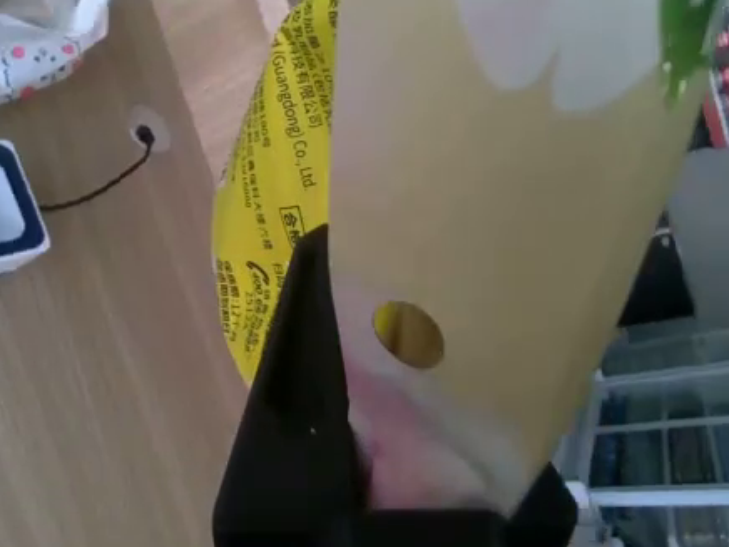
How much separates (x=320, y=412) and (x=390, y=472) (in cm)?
1.3

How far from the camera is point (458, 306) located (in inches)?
2.50

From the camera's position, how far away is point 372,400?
74 millimetres

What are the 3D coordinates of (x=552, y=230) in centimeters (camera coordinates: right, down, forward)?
(1.8, -0.4, 5.7)

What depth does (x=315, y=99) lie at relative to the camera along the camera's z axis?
0.375 ft

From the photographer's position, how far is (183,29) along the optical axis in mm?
630

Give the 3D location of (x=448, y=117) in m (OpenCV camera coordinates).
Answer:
(0.008, -0.015, 0.055)

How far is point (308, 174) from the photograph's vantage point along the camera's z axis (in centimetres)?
11.7

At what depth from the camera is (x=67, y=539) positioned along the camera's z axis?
1.406ft

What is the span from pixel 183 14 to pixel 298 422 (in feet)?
2.20

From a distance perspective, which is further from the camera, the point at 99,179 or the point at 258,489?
the point at 99,179

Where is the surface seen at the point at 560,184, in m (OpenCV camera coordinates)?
(0.019, -0.009, 0.055)

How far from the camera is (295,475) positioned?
7.1 centimetres

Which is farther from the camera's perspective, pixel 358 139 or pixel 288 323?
pixel 288 323

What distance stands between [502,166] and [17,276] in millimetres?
495

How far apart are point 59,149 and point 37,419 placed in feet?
0.84

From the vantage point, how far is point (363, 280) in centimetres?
6.7

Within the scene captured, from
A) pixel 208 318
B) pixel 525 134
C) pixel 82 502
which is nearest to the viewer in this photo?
pixel 525 134

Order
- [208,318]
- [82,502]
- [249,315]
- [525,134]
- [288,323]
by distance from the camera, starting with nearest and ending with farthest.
[525,134], [288,323], [249,315], [82,502], [208,318]

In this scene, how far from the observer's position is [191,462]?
552 millimetres

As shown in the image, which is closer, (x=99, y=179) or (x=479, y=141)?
(x=479, y=141)
